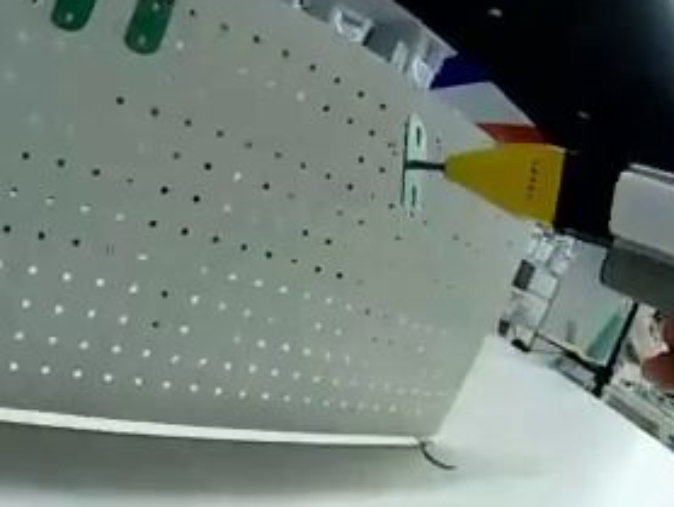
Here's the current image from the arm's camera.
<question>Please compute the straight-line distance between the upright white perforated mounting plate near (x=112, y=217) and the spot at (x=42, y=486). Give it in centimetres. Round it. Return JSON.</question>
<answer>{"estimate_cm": 20}</answer>
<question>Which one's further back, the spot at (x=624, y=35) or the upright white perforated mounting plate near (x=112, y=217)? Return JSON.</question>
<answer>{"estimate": "spot at (x=624, y=35)"}</answer>
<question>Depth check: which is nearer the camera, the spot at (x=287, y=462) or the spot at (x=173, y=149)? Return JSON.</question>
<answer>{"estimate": "spot at (x=173, y=149)"}</answer>
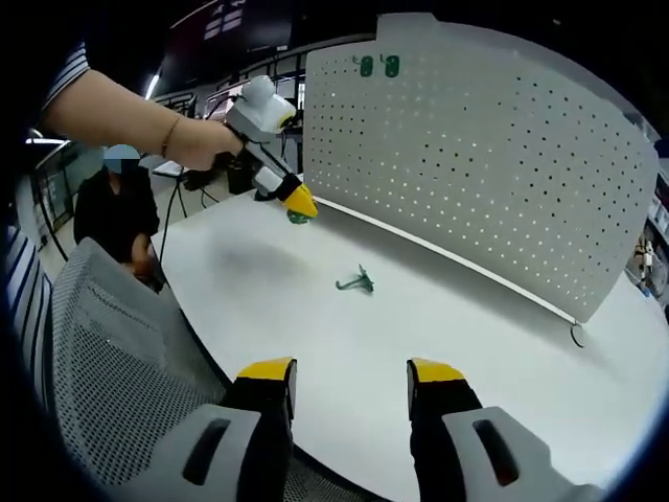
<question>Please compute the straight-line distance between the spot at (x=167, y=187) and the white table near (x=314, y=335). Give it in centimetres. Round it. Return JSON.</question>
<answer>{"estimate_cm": 389}</answer>
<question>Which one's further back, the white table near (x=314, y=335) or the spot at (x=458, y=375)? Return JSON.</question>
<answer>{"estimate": "white table near (x=314, y=335)"}</answer>
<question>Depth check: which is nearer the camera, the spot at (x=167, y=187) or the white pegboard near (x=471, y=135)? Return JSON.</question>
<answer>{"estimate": "white pegboard near (x=471, y=135)"}</answer>
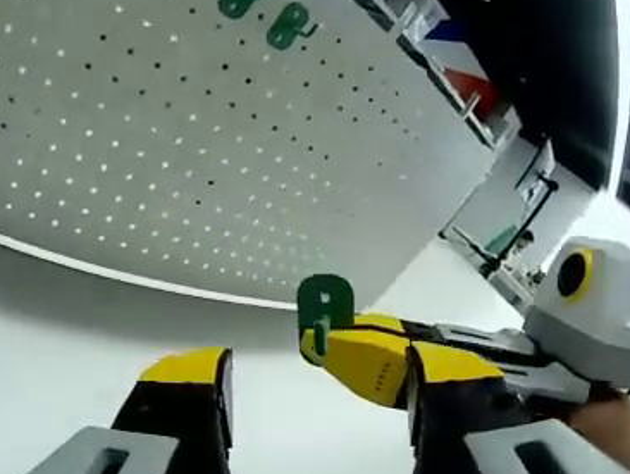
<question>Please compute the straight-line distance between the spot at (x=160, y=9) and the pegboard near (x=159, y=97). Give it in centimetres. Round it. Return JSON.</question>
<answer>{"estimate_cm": 7}</answer>
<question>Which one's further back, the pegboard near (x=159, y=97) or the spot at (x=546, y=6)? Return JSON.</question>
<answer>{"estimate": "spot at (x=546, y=6)"}</answer>
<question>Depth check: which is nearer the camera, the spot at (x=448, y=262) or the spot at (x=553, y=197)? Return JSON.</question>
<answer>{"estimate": "spot at (x=448, y=262)"}</answer>
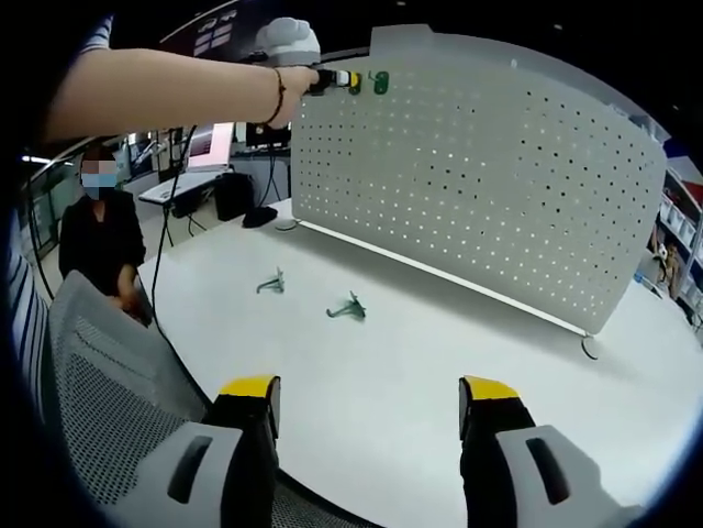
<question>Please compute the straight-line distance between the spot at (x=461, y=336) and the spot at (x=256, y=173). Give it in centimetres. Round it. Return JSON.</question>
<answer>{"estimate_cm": 252}</answer>
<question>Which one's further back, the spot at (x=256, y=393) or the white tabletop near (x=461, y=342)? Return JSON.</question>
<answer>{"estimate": "white tabletop near (x=461, y=342)"}</answer>
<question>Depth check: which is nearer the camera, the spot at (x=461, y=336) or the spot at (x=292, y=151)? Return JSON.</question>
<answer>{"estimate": "spot at (x=461, y=336)"}</answer>
